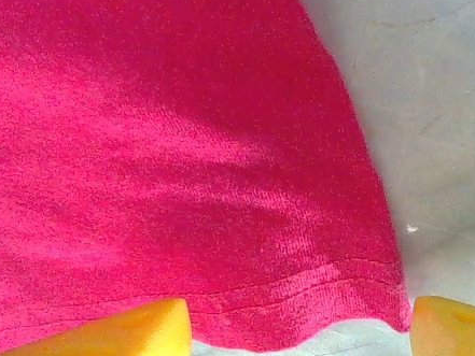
Across and up/down, how far is the red fabric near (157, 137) from where the TCP is pointing, in centimetres? -> left: 2.9 centimetres, up: 3.8 centimetres
Range to the red fabric, in centimetres? -> 8.7 centimetres
